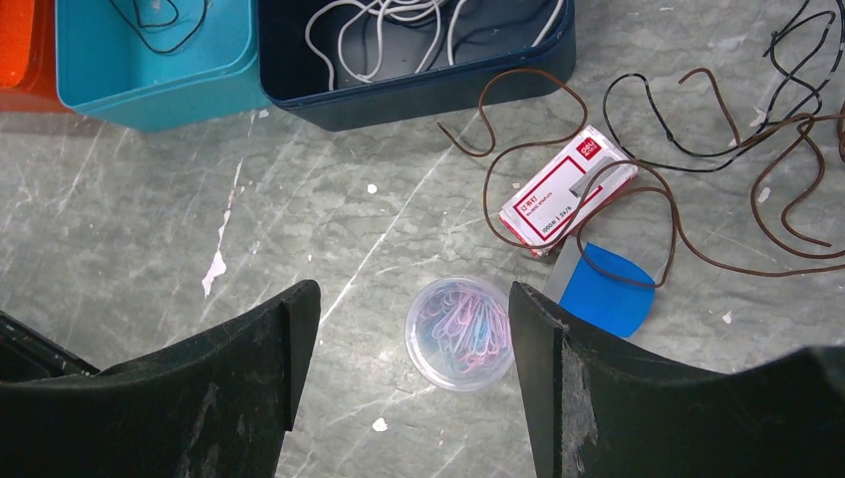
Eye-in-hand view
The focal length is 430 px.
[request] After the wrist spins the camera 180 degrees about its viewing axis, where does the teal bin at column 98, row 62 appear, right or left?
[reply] right
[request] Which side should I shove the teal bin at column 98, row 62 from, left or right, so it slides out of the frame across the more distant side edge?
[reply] left
